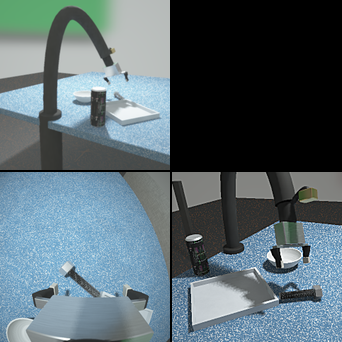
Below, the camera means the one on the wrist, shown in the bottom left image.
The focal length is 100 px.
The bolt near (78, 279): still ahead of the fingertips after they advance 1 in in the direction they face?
yes
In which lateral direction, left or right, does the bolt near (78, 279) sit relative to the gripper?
left
